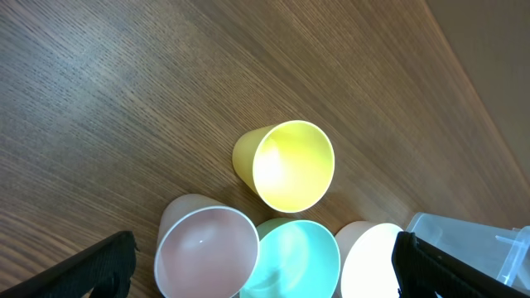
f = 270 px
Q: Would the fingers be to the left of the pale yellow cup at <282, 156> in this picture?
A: yes
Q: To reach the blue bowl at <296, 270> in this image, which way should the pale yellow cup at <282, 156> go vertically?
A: down
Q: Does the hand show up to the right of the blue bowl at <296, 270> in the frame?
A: no
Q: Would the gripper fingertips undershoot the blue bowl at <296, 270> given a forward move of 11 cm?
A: yes
